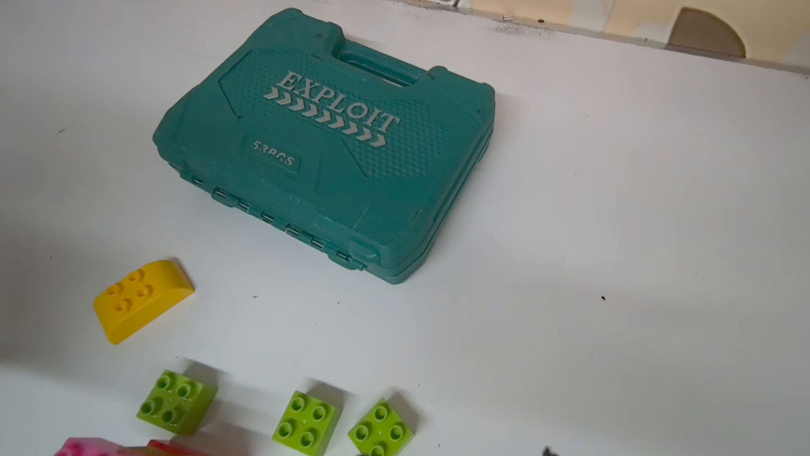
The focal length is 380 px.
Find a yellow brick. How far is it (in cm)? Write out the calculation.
Pixel: (157, 287)
Opposite edges: (126, 277), (154, 318)
Span in pixels = √((154 - 126)² + (318 - 277)²) = 50 px
Real span ≈ 3.9 cm
Depth = focal length × real span / span in pixels = 380 × 3.9 / 50 = 29.6 cm
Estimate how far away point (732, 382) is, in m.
0.30
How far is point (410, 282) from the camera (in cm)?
32.6
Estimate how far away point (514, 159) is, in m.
0.39
